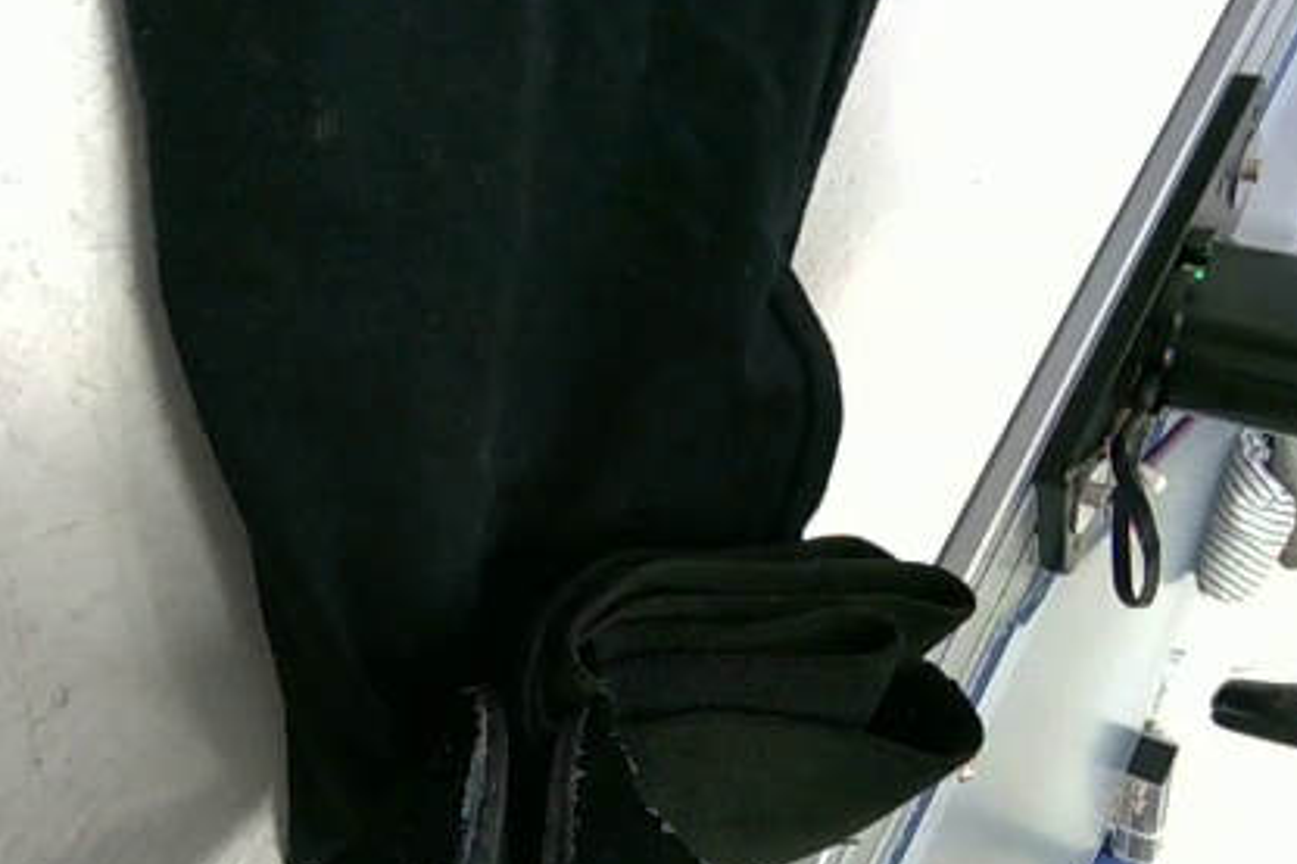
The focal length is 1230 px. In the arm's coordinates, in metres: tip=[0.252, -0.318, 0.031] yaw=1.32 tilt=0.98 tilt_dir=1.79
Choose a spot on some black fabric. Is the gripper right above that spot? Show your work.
Black fabric: at (494, 73)
Where the gripper would land: (462, 673)
Error right in the image ~ 0.010 m
Error up in the image ~ 0.071 m
Image right, in the arm's axes = (cos(yaw), sin(yaw)) = (cos(1.32), sin(1.32)) = (0.248, 0.969)
Image up, in the arm's axes = (-sin(yaw), cos(yaw)) = (-0.969, 0.248)
Move = error right * image right + error up * image up = 0.010 * (0.248, 0.969) + 0.071 * (-0.969, 0.248) = (-0.066, 0.027) m
Goal = tip + move = (0.252, -0.318) + (-0.066, 0.027) = (0.186, -0.291) m
Length of the move = sqrt((-0.066)**2 + 0.027**2) = 0.071 m
Lined up (within 0.02 m)? 0.071 >= 0.02, so no
